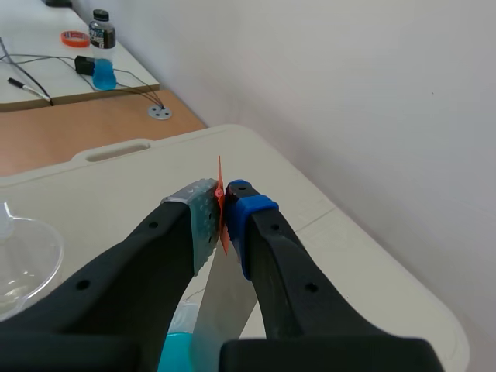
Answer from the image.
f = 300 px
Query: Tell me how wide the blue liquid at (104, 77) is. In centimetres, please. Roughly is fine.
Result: 6 centimetres
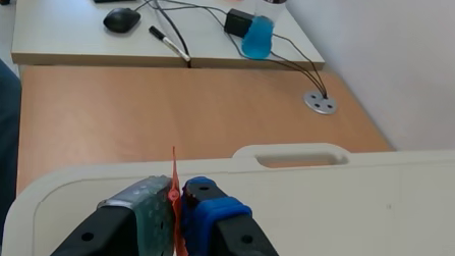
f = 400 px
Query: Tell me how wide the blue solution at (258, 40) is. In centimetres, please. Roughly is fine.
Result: 6 centimetres
